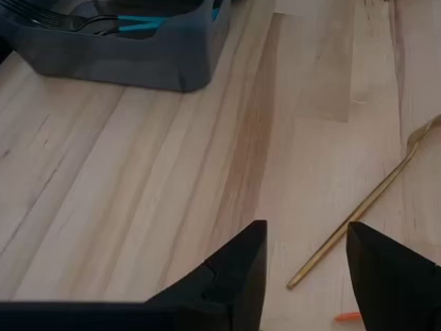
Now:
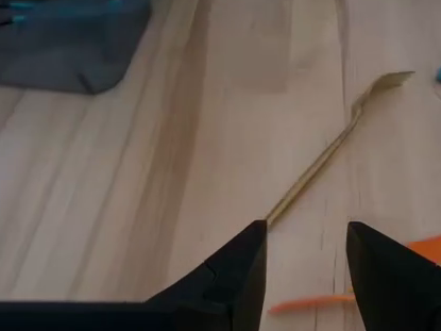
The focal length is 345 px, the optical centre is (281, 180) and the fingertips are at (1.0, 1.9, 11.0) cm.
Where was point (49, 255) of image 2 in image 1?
[138, 256]
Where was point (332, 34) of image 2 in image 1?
[389, 71]
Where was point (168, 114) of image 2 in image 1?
[243, 130]
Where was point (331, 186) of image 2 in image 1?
[389, 212]
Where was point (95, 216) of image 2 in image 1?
[179, 220]
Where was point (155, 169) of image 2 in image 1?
[232, 180]
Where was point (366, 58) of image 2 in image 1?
[422, 95]
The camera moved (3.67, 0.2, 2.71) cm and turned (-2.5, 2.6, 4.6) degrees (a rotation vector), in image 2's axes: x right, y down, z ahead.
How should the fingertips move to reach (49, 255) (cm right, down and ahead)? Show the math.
Match in image 1: (138, 256)
Lens distortion: small
Without the rotation = (138, 256) rotated by (2.5, -2.6, -4.6) degrees = (127, 254)
Disparity in x = 127 - 49 = 78 px
Pixels from centre = 127 - 281 = -154 px
Depth = (focal length * move right - pixels from centre * move ahead) / disparity = (345 * 3.67 - (-154) * 2.71) / 78 = (1266.15 - (-417.34)) / 78 = 1683.49 / 78 = 21.6 cm
Right of the camera: about -14.7 cm
Down from the camera: about 4.8 cm
Offset = (right, down, depth) - fingertips = (-14.7, 4.8, 21.6) - (1.0, 1.9, 11.0) = (-15.7, 2.9, 10.6) cm
Would the fingertips close on that exact spot? no
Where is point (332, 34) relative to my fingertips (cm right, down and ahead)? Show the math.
Match in image 1: (389, 71)
Lens distortion: small
Without the rotation = (389, 71) rotated by (2.5, -2.6, -4.6) degrees = (364, 48)
Disparity in x = 364 - 332 = 32 px
Pixels from centre = 364 - 281 = 83 px
Depth = (focal length * move right - pixels from centre * move ahead) / disparity = (345 * 3.67 - 83 * 2.71) / 32 = (1266.15 - 224.93) / 32 = 1041.22 / 32 = 32.5 cm
Right of the camera = (x - centre x) * depth / focal length = (332 - 281) * 32.5 / 345 = 4.8 cm
Down from the camera = (y - centre y) * depth / focal length = (34 - 180) * 32.5 / 345 = -13.8 cm
Offset = (right, down, depth) - fingertips = (4.8, -13.8, 32.5) - (1.0, 1.9, 11.0) = (3.8, -15.7, 21.5) cm
Would the fingertips close on that exact spot? no
